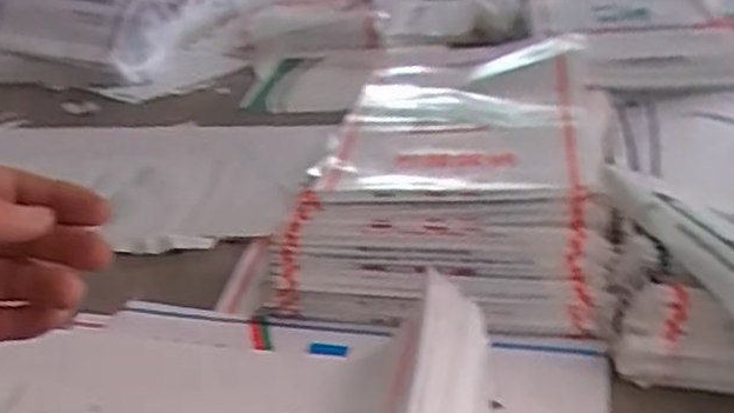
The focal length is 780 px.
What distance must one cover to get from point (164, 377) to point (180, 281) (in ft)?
0.803

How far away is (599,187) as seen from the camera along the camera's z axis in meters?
1.307

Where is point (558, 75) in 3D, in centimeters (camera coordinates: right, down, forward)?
(45.0, -30.7, 183.9)

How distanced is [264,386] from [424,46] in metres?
1.607

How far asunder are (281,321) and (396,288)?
8.18 inches

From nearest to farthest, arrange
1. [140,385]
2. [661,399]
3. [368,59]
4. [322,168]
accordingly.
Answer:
1. [661,399]
2. [140,385]
3. [322,168]
4. [368,59]

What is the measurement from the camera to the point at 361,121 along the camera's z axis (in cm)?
176.0

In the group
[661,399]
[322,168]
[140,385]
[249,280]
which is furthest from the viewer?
[322,168]

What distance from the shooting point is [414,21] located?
98.21 inches

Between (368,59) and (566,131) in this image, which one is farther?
(368,59)

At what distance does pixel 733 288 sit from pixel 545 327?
26.9cm

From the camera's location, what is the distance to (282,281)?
1.292 meters

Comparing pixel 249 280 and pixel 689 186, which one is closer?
pixel 249 280

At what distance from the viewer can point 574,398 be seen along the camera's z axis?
1062 mm

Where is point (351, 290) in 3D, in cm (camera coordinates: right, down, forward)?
(-2.6, 13.5, 126.8)

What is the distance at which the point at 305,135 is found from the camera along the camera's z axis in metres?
2.113

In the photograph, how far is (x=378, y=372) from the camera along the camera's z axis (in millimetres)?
1086

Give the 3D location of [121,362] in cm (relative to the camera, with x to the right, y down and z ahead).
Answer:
(-38.9, 24.8, 123.9)

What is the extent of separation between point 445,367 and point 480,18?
1683mm

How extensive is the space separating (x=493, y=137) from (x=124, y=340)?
2.690 feet

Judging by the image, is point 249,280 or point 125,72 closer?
point 249,280

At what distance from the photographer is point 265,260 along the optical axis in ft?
4.453

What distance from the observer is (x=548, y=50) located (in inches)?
73.52
